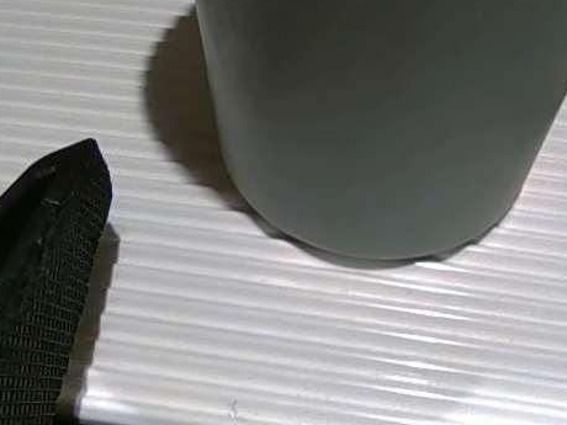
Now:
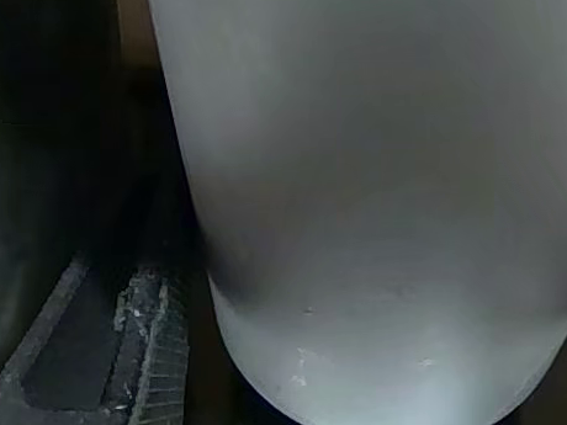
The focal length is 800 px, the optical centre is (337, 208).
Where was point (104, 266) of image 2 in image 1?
on the gripper
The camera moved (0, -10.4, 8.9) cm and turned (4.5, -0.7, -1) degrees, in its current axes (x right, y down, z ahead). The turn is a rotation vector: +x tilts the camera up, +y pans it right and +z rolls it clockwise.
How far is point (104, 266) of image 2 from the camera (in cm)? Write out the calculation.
In image 1: it moves with the camera, so can't triangulate
Estimated depth ≈ 10.5 cm
